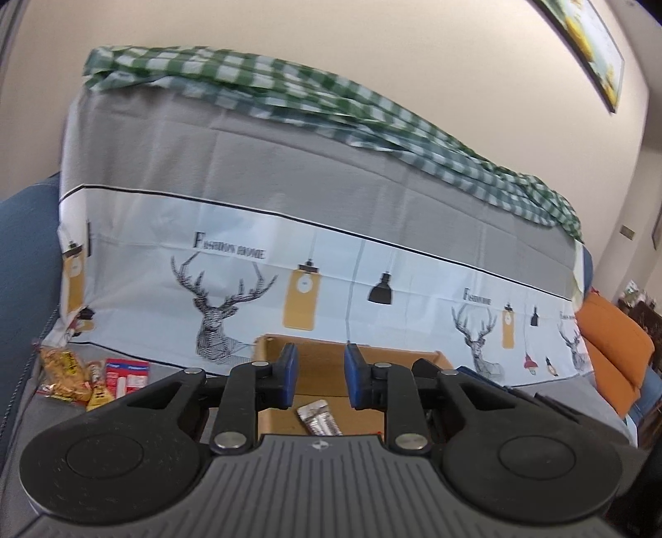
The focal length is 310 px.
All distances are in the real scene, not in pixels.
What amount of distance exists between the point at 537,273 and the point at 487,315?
310 mm

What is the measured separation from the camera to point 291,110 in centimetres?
47.4

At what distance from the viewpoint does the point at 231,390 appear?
0.266 feet

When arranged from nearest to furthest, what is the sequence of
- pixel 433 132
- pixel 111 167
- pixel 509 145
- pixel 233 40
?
pixel 111 167
pixel 233 40
pixel 433 132
pixel 509 145

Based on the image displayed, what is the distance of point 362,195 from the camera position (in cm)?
57.9

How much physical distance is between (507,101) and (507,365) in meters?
0.815

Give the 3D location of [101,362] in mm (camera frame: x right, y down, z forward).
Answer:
(-307, 119, 333)

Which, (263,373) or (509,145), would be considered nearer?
(263,373)

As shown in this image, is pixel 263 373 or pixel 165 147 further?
pixel 165 147

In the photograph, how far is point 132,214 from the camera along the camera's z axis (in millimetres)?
439

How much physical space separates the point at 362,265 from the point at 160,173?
41.6 cm

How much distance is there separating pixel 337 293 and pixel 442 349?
11.49 inches

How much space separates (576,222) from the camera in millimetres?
863

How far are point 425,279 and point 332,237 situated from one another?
24.2 cm

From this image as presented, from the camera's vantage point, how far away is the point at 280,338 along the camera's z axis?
350mm

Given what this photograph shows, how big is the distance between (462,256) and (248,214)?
508 mm

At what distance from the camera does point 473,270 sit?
28.13 inches

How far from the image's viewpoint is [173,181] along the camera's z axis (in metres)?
0.455

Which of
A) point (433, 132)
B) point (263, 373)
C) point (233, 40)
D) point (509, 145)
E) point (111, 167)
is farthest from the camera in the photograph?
point (509, 145)

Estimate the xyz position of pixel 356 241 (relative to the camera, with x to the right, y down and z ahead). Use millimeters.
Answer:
(65, -69, 596)

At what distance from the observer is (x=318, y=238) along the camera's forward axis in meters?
0.571

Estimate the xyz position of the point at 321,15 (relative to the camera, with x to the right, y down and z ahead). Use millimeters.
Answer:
(-3, -611, 527)

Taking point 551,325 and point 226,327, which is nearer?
point 226,327
